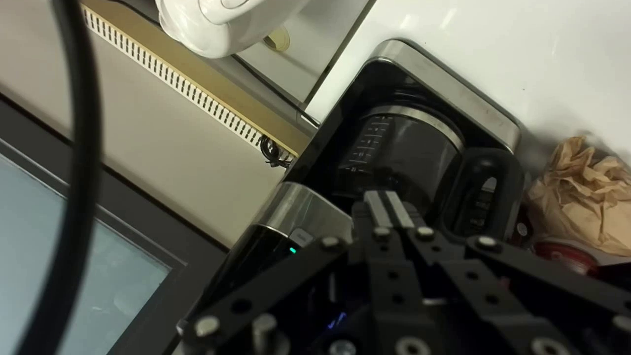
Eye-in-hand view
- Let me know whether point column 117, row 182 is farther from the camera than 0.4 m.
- yes
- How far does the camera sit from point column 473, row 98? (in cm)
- It's about 40.3 cm away.
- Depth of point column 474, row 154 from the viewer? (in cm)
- Looks like 37.9 cm.
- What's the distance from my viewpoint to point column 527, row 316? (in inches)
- Depth: 3.2 in.
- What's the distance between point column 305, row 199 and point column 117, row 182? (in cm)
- It comes to 47.4 cm.
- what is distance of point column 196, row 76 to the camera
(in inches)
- Its depth is about 28.1 in.
